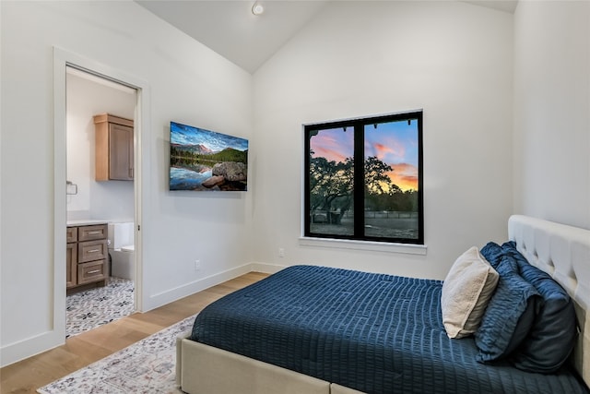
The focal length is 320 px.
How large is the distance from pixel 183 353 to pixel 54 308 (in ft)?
4.43

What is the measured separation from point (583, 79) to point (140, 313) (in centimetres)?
372

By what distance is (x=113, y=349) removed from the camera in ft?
8.00

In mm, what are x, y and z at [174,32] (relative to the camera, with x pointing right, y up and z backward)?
(-1319, 1799, -3473)

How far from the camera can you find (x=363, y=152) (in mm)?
4145

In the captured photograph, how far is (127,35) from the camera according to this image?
2998 mm

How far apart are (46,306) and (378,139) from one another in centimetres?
373

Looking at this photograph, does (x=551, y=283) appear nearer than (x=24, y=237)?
Yes

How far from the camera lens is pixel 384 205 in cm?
402

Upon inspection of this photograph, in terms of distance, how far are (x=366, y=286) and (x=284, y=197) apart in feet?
7.91

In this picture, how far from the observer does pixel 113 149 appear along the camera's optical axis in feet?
15.0

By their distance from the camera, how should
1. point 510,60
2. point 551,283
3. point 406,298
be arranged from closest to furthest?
point 551,283, point 406,298, point 510,60

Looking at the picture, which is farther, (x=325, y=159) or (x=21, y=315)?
(x=325, y=159)

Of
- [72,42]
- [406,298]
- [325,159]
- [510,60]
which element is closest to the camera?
[406,298]

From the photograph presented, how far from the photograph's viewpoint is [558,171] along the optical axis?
1.83 meters

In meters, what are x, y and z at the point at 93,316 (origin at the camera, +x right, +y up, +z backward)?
(-1.95, -1.16, -3.06)

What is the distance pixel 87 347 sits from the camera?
2.46 m

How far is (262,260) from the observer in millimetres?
4703

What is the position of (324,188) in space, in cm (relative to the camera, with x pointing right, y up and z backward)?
(42, 12, -442)

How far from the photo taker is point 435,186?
11.9ft

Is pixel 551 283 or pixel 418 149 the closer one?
pixel 551 283

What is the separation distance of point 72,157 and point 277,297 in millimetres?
3996

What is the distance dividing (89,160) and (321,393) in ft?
15.1
